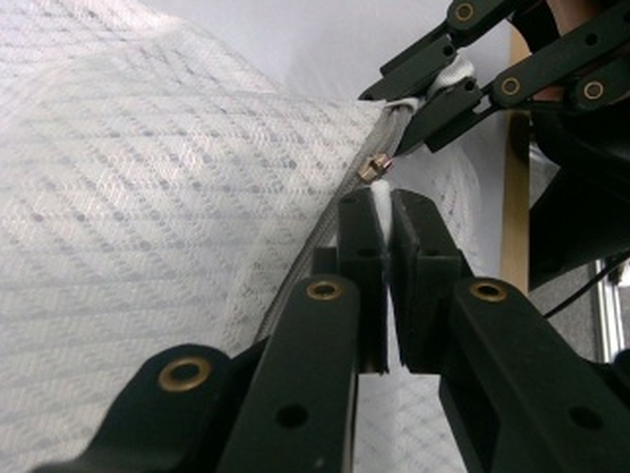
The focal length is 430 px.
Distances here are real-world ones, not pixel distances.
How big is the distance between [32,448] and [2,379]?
1.9cm

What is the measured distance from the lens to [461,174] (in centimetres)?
15.7

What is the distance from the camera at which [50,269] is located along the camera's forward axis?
0.124 metres

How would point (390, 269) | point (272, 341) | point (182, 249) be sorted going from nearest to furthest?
point (272, 341) < point (390, 269) < point (182, 249)

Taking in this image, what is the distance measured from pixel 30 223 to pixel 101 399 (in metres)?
0.053

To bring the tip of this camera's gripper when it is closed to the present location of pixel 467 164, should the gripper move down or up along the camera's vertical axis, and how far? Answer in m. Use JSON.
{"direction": "up", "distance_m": 0.034}

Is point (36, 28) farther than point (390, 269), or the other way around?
point (36, 28)

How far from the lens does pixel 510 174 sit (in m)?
0.234

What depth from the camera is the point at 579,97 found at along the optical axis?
12.9 cm

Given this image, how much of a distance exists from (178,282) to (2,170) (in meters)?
0.060

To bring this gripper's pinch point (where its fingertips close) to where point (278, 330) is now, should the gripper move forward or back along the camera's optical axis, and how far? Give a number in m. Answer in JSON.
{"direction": "back", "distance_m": 0.044}

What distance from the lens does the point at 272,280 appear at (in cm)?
13.5

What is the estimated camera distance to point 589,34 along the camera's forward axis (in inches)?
4.88

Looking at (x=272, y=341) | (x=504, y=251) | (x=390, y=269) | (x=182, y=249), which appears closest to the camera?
(x=272, y=341)

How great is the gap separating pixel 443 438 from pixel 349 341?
0.095 metres

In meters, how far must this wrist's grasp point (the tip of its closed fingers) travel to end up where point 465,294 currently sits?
0.039

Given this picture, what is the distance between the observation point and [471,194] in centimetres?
15.8

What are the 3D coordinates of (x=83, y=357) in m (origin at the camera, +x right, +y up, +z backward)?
(-0.063, -0.033, -0.121)

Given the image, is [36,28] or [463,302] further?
[36,28]

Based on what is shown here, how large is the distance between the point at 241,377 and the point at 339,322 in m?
0.017

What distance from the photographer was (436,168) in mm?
157

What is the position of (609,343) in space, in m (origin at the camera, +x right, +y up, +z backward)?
(0.766, -0.280, -1.043)

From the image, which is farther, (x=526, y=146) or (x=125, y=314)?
(x=526, y=146)

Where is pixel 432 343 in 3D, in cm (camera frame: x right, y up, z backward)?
(2.3, -2.1, -8.3)

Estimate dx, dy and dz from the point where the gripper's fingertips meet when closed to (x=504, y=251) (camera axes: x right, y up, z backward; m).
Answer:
(0.076, -0.001, -0.097)

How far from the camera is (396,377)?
0.436 feet
